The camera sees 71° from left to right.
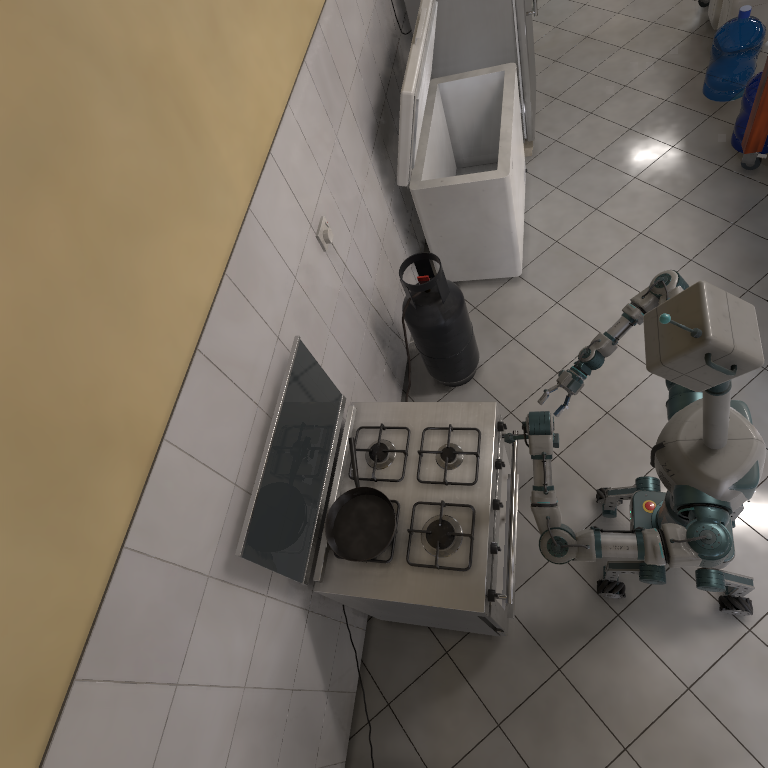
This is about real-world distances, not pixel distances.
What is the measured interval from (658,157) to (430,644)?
10.208ft

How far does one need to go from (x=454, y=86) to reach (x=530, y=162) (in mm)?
835

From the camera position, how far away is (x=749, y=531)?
2198 millimetres

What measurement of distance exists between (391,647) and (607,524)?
3.621 ft

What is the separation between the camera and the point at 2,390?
907 mm

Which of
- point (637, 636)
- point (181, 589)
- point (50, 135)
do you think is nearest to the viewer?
point (50, 135)

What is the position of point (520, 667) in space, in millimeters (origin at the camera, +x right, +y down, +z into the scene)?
(561, 1165, 2201)

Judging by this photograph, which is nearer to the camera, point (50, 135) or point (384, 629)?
point (50, 135)

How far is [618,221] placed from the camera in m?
3.172

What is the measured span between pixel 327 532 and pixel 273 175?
1.192 metres

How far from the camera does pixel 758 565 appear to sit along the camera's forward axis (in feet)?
6.995

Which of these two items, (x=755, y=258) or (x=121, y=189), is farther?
(x=755, y=258)

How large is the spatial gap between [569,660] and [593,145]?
3088mm

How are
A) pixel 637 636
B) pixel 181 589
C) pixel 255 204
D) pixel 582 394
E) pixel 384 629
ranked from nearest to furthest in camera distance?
pixel 181 589
pixel 255 204
pixel 637 636
pixel 384 629
pixel 582 394

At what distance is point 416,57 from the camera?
2.358 metres

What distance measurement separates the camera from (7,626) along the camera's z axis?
91.0 cm

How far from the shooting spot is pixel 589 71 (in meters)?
3.916

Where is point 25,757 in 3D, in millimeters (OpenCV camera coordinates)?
(-627, 653, 937)

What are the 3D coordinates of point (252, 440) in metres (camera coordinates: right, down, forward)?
(-0.393, 0.169, 1.602)

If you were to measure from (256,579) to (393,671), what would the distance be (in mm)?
1069

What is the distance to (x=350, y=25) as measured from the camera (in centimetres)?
237.3

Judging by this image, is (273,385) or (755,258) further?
(755,258)

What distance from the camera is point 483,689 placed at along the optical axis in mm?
2201
